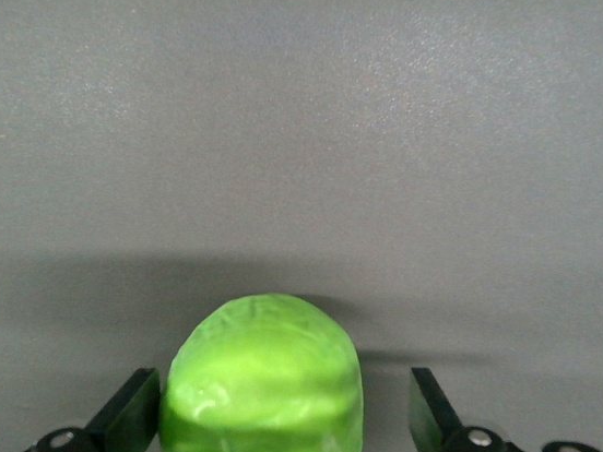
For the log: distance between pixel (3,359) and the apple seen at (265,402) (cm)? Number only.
14.3
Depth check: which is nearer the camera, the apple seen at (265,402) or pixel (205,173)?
apple seen at (265,402)
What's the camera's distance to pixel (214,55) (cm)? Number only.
17.6
